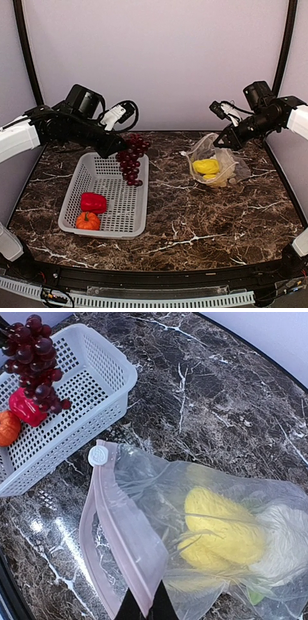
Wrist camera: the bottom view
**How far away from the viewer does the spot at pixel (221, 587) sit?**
about 271 millimetres

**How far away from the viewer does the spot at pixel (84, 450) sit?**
about 396 millimetres

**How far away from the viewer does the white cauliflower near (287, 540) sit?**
about 244 millimetres

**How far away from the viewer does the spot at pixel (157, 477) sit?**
about 354 millimetres

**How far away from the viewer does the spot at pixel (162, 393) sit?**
about 414 millimetres

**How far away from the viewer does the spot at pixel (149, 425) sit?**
about 394 millimetres

